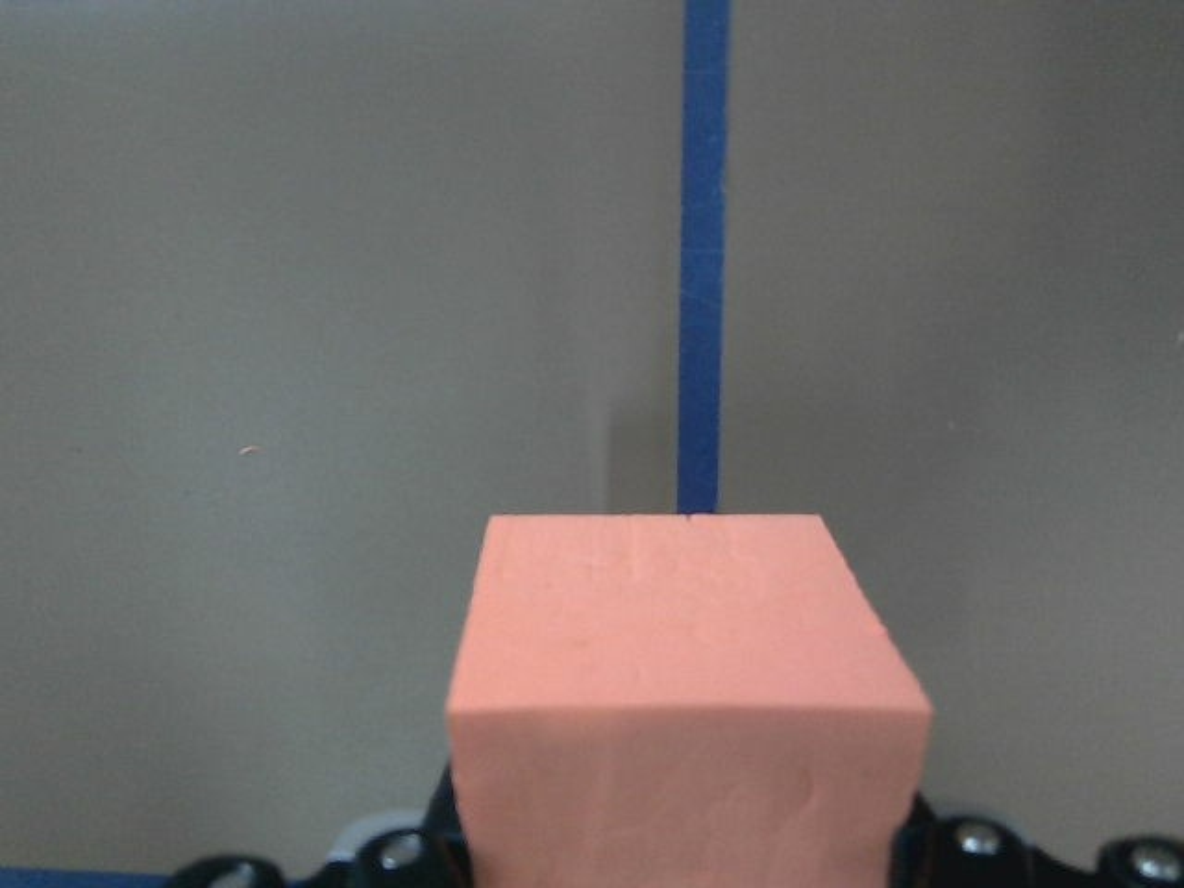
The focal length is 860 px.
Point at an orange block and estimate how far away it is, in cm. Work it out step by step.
Position in the image: (689, 707)
Endpoints: (448, 702), (927, 702)
Apparent size = 927 - 448 = 479 px
Physical size: about 6.0 cm
Distance = focal length * physical size / apparent size = 860 * 6.0 / 479 = 10.8 cm
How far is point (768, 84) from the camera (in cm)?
18.6
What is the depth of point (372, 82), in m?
0.19
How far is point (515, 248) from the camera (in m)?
0.20
